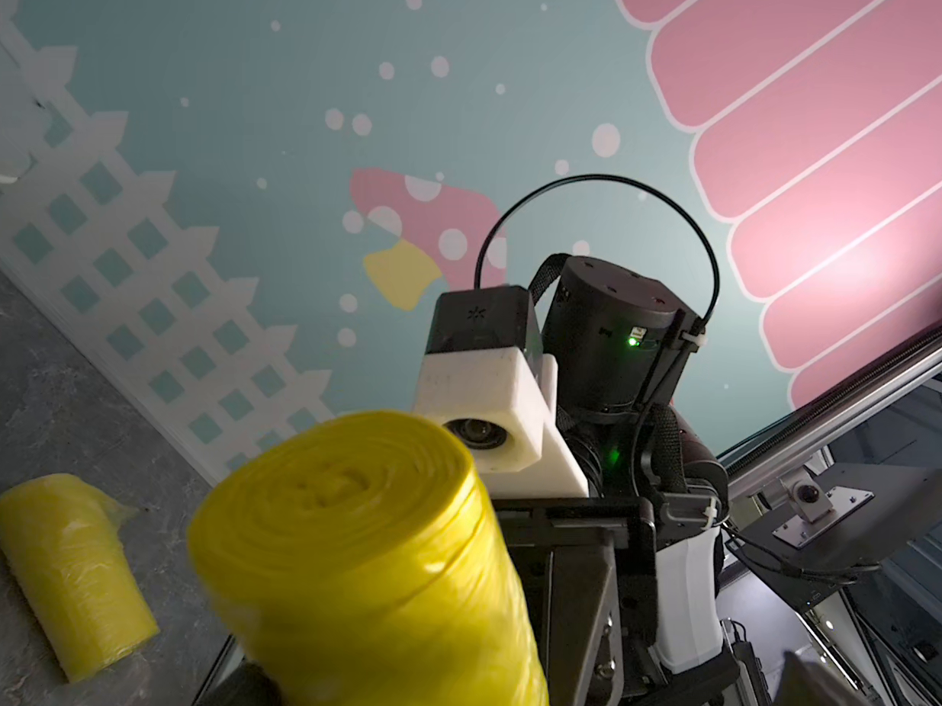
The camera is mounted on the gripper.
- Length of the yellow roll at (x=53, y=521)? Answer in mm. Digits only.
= 125
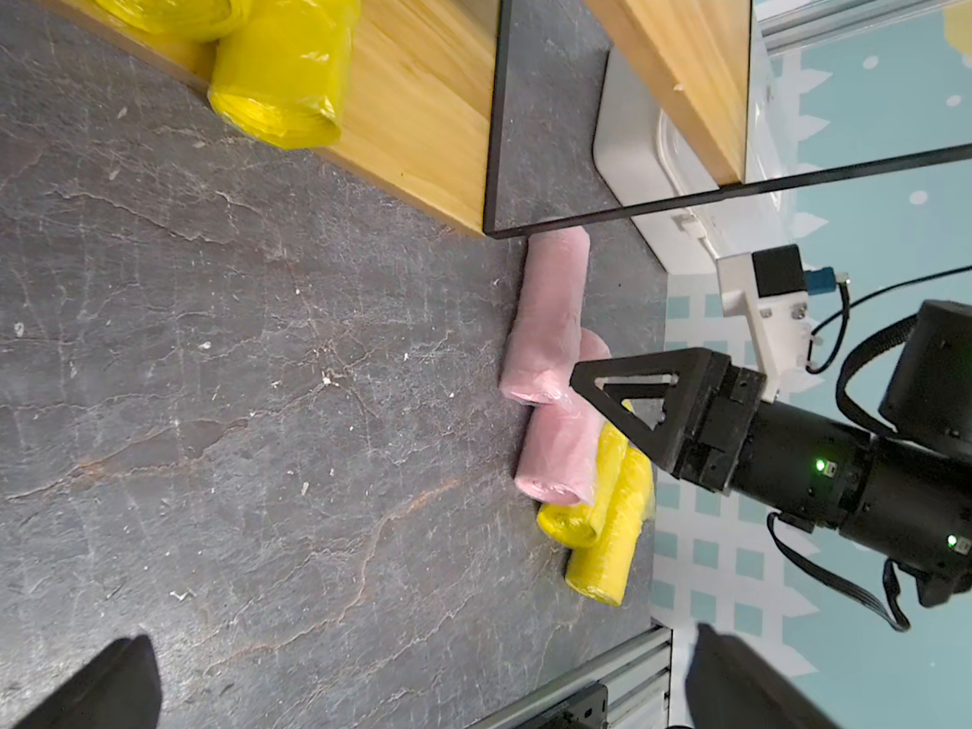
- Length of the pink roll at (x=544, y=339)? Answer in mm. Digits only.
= 131
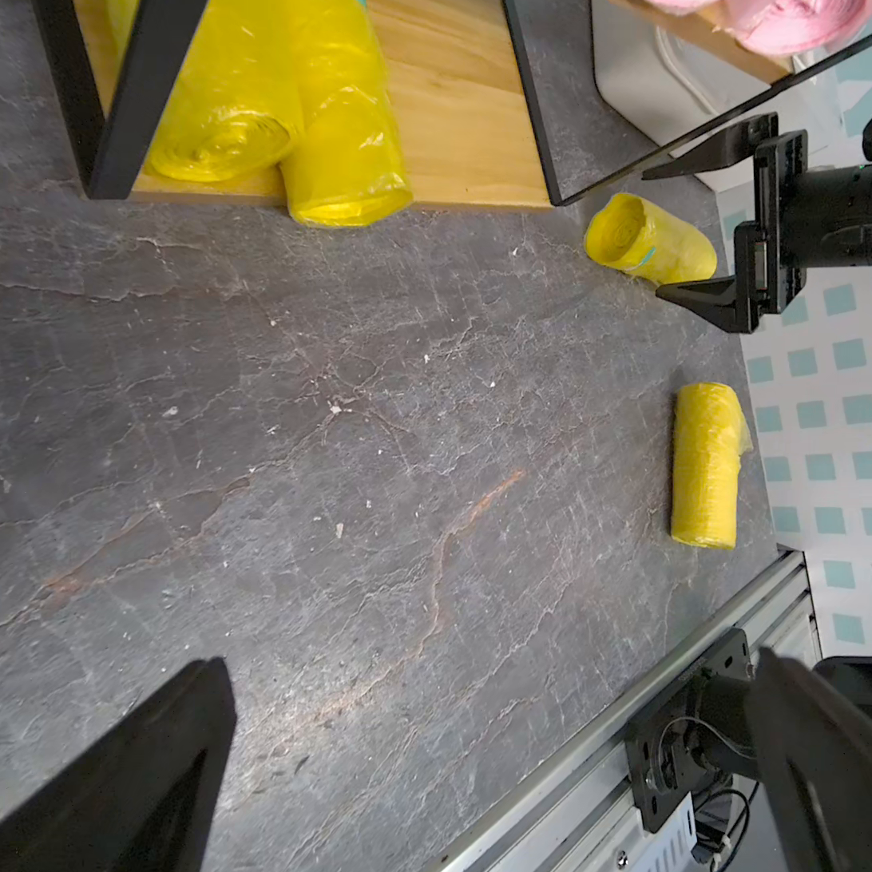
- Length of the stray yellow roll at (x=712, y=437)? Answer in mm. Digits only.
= 125
